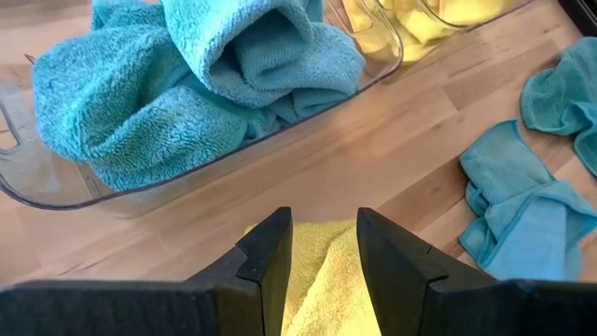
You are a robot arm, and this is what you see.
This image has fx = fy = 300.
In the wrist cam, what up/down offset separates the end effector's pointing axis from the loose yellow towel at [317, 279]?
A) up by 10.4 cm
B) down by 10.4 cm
B) down by 10.4 cm
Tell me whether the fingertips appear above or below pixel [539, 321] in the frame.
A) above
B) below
A) above
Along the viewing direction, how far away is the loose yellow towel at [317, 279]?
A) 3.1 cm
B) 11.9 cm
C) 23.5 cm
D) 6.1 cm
C) 23.5 cm
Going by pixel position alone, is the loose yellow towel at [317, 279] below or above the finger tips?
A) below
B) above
A) below
